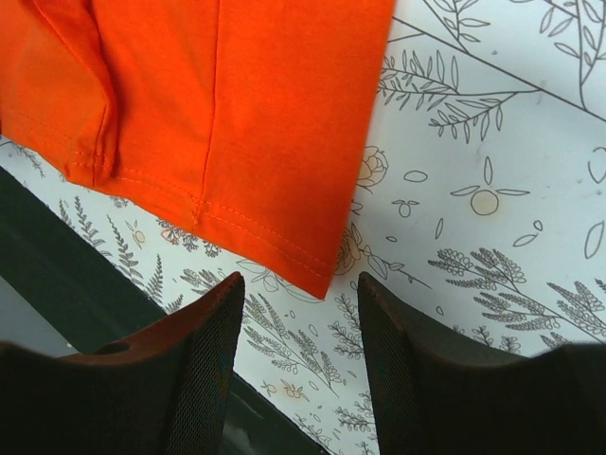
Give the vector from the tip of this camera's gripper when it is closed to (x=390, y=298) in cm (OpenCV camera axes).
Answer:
(2.8, 0.1, -3.6)

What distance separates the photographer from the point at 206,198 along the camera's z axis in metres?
0.182

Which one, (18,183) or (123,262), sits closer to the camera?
(123,262)

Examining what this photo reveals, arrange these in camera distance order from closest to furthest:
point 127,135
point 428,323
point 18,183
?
1. point 428,323
2. point 127,135
3. point 18,183

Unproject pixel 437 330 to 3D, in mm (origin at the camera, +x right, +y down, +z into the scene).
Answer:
(32, 23, 88)

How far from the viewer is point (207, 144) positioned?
0.169 m

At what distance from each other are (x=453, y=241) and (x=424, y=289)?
2.4 cm

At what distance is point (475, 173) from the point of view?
0.421ft

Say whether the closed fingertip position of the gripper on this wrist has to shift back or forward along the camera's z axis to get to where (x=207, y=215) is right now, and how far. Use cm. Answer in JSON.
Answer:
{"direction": "forward", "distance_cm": 3.6}

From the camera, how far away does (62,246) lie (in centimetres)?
26.9

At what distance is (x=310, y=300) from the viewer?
0.182 metres

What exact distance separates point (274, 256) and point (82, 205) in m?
0.146

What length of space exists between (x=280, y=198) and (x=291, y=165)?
0.016m

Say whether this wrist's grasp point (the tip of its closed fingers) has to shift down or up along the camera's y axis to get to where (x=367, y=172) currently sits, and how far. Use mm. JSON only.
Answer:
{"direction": "up", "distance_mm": 42}

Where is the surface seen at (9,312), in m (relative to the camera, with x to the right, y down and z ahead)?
(-0.282, 0.077, 0.354)

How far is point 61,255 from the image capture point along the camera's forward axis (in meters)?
0.273

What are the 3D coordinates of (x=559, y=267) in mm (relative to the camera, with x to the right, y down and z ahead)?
(88, 12, 127)

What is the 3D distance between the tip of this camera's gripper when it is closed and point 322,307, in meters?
0.037

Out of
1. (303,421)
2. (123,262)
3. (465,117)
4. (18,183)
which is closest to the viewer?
(465,117)

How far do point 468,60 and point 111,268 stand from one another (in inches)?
9.40

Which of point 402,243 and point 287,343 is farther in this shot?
point 287,343

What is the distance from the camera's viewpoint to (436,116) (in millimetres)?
128

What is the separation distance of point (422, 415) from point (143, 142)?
174 mm

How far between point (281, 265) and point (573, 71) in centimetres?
12.9

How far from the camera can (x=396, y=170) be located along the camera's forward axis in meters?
0.140

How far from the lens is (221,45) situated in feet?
0.483

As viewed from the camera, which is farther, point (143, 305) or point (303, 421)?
point (143, 305)
